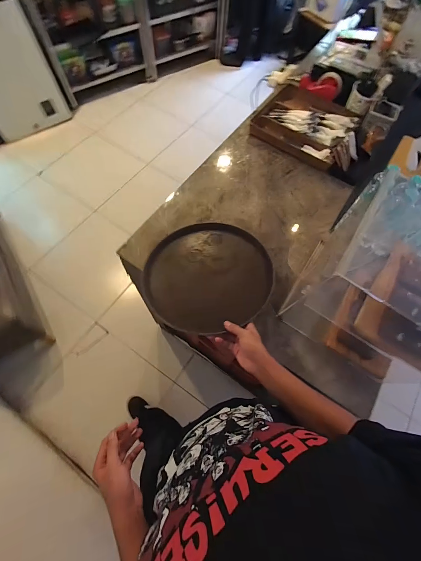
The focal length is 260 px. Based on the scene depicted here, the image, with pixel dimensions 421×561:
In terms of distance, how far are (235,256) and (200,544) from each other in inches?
22.97

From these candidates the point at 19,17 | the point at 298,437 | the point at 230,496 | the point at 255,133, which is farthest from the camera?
the point at 19,17

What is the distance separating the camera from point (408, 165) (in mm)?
832

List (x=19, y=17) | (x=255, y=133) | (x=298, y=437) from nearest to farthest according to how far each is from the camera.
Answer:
1. (x=298, y=437)
2. (x=255, y=133)
3. (x=19, y=17)

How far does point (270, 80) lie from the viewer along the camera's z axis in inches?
48.78

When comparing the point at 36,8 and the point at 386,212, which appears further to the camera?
the point at 36,8

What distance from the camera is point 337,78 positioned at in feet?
3.374

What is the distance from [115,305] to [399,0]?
2228 millimetres

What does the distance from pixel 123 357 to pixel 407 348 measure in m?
1.398

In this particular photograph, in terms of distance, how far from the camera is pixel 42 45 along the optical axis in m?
1.933

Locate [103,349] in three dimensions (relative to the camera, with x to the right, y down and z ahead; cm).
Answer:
(-63.7, 41.1, 154.6)

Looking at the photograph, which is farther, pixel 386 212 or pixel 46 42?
pixel 46 42

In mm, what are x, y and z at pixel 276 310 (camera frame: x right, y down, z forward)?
(187, 86, 738)

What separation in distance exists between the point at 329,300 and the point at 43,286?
1683mm

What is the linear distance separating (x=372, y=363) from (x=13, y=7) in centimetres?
275.5

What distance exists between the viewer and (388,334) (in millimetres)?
550

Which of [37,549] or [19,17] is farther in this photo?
[19,17]

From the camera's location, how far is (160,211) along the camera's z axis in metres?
0.838

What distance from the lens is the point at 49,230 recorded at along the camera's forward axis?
218.1cm

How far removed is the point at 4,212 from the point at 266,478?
239.7 centimetres

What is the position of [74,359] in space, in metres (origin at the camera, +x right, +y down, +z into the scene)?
(-0.775, 0.454, 1.486)

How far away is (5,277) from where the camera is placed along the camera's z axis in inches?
51.07

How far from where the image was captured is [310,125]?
95.1 centimetres
